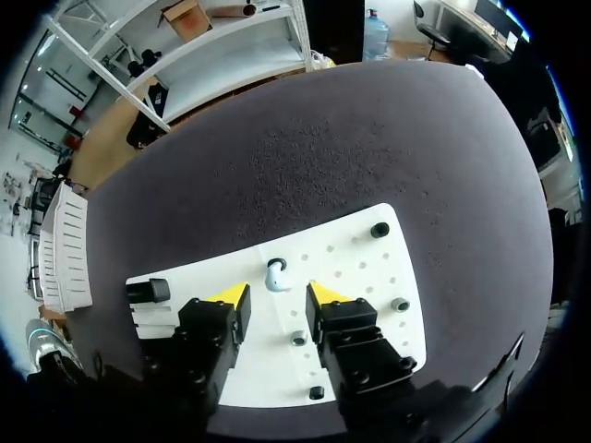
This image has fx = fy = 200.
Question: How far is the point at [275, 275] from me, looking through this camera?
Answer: about 11.3 cm

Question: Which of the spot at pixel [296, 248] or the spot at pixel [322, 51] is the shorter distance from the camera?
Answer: the spot at pixel [296, 248]

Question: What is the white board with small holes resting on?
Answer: It is resting on the dark table.

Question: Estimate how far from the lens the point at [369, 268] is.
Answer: about 13.4 cm

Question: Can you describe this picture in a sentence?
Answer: A black gripper with yellow tips reaches over a white board with small holes and black pegs on a dark table, with shelves and a desk in the background.

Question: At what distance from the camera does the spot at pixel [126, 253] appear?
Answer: about 19.2 cm

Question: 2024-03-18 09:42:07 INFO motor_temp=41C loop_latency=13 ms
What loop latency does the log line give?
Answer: 13 ms

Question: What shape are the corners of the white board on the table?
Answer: The corners on its right side are rounded.

